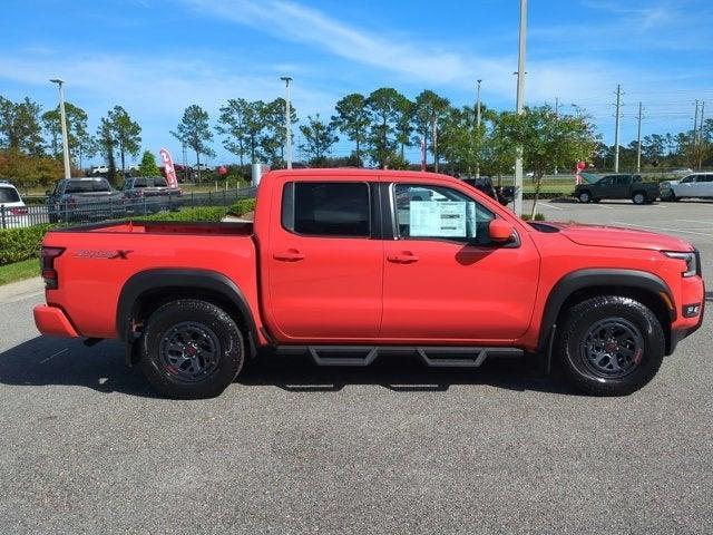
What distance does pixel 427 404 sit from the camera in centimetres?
485

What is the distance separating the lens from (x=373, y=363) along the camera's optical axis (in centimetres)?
591

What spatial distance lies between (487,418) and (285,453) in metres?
1.47

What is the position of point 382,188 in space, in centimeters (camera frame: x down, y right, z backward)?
(-60, 20, -494)

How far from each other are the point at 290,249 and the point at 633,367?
276 cm

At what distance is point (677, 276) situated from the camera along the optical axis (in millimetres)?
4840

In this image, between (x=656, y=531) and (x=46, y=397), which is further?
(x=46, y=397)

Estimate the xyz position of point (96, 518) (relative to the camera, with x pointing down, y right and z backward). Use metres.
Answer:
(1.29, -1.33, -3.30)

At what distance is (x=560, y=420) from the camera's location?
14.8 feet

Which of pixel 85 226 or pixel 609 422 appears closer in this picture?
pixel 609 422

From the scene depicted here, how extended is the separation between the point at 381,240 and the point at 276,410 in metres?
1.48

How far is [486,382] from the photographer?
17.5 feet

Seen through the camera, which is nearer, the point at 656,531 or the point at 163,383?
the point at 656,531

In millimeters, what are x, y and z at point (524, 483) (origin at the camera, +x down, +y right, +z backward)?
(1211, 942, -3623)

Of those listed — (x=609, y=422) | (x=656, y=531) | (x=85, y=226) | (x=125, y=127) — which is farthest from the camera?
(x=125, y=127)

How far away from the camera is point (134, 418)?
4602 mm

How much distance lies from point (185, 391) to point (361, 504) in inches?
80.1

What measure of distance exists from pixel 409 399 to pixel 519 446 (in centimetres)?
107

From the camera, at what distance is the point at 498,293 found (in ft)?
15.8

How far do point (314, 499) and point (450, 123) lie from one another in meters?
57.2

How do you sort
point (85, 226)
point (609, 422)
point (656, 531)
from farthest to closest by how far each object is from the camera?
point (85, 226) > point (609, 422) > point (656, 531)

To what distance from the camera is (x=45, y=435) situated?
4.33 m

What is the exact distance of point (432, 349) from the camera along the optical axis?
16.2ft
